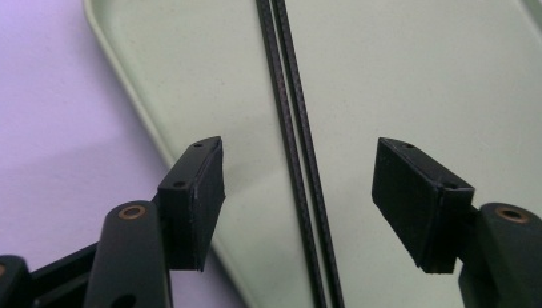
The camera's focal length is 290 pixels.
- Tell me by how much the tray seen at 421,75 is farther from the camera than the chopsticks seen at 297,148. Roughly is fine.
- about 5 cm
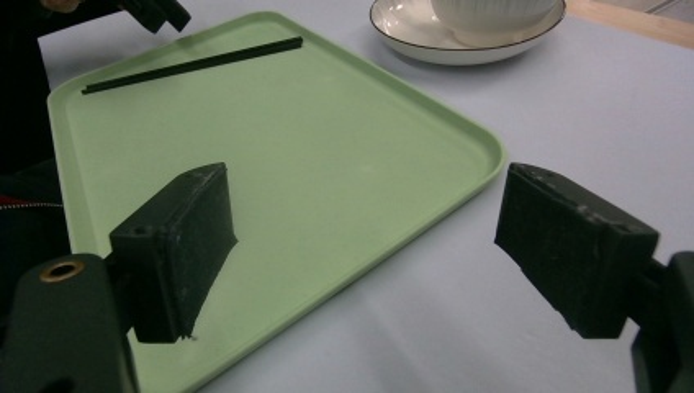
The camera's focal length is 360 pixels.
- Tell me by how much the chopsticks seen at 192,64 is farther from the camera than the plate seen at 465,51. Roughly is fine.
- about 9 cm
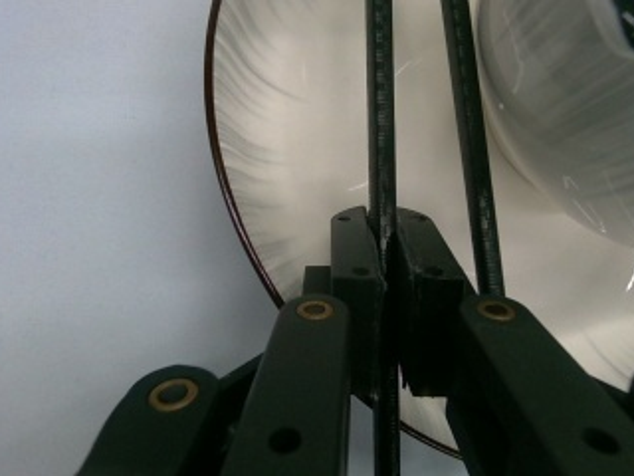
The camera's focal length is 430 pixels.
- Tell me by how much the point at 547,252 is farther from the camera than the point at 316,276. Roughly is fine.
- about 5 cm
